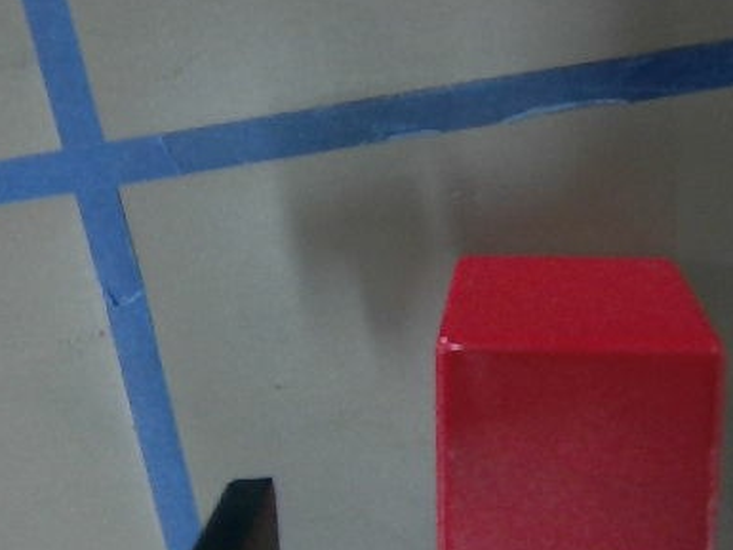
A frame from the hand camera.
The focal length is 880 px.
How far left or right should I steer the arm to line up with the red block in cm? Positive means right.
0.5
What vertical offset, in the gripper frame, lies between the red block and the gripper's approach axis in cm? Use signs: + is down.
-2.7
